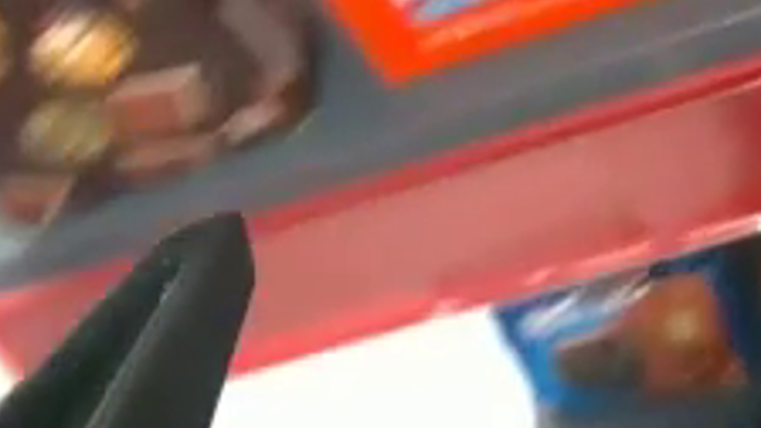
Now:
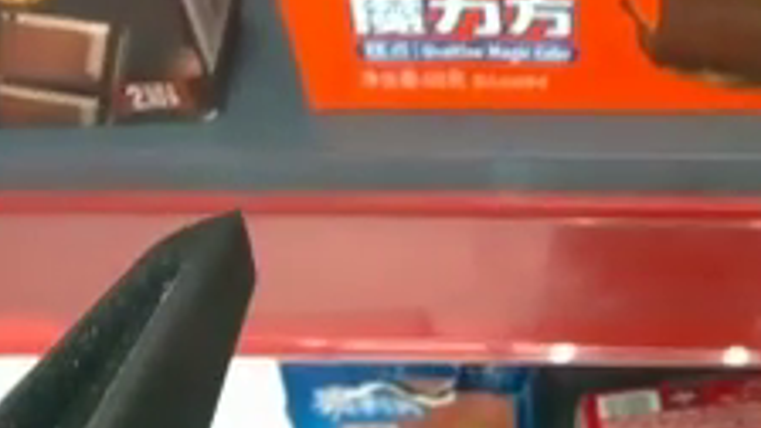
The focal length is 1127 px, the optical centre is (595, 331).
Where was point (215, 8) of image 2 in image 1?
[277, 21]
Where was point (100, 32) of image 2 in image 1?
[186, 78]
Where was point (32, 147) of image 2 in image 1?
[170, 197]
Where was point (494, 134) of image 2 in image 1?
[564, 51]
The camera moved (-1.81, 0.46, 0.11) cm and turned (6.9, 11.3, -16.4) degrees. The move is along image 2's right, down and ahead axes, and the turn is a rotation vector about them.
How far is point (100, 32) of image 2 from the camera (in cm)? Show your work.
Same point in image 1: (186, 78)
Lens distortion: small
With the camera's turn undone = (186, 78) rotated by (-6.9, -11.3, 16.4) degrees = (8, 56)
Shift in x = 8 - 100 = -92 px
Pixels from centre = 8 - 595 = -587 px
Depth = (focal length × move right - pixels from centre × move ahead) / shift = (1127 × (-1.81) - (-587) × 0.11) / (-92) = (-2039.87 - (-64.57)) / (-92) = -1975.3 / (-92) = 21.5 cm
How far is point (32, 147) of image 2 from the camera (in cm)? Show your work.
Same point in image 1: (170, 197)
Lens distortion: small
With the camera's turn undone = (170, 197) rotated by (-6.9, -11.3, 16.4) degrees = (-54, 168)
Shift in x = -54 - 32 = -86 px
Pixels from centre = -54 - 595 = -649 px
Depth = (focal length × move right - pixels from centre × move ahead) / shift = (1127 × (-1.81) - (-649) × 0.11) / (-86) = (-2039.87 - (-71.39)) / (-86) = -1968.48 / (-86) = 22.9 cm
